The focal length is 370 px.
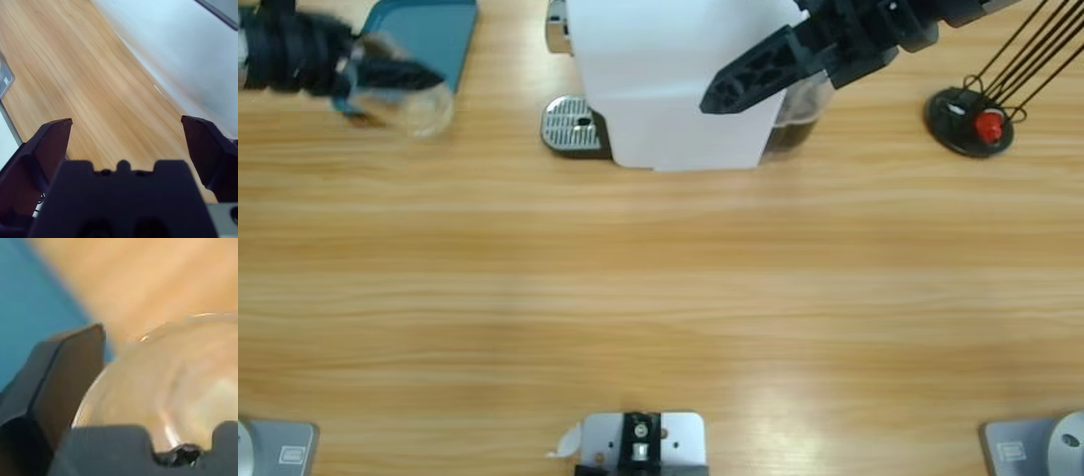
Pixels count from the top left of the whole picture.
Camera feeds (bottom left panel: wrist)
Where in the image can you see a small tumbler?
[232, 384]

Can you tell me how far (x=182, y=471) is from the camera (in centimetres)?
5.3

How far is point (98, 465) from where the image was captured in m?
0.059

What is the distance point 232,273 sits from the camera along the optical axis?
232mm

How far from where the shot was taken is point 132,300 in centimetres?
24.7

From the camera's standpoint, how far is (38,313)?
25.9 cm

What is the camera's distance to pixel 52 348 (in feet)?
0.359

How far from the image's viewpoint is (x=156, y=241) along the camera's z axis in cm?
24.8

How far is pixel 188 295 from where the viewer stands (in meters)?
0.238
